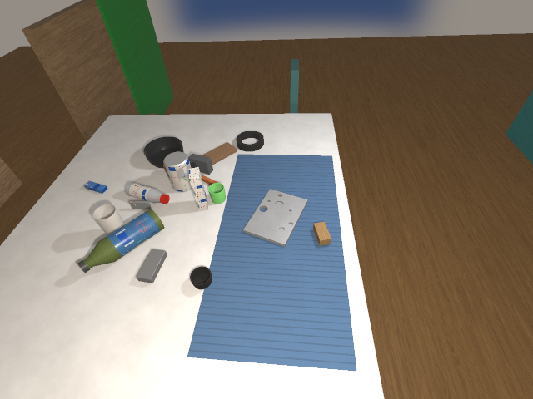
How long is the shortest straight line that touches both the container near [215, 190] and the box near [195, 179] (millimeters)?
11
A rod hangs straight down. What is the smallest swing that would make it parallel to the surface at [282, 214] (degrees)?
90
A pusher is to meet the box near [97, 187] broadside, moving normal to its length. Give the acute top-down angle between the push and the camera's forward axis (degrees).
22
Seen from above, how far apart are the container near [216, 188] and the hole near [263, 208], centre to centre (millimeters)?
151
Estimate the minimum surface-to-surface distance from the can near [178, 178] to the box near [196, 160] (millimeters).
37
